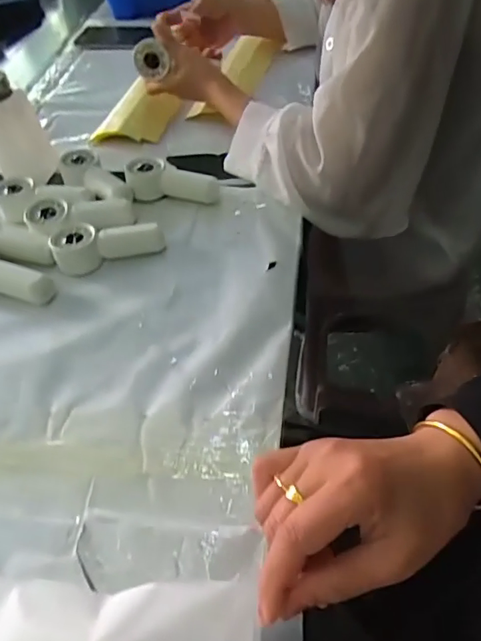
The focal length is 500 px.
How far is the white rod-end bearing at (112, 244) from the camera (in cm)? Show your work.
Edges: (53, 258), (159, 226)
Actual size ≈ 11.4 cm
Size in pixels = sqrt((159 - 53)^2 + (258 - 226)^2) = 111 px
Distance = focal length * actual size / size in pixels = 500 * 11.4 / 111 = 51.4 cm
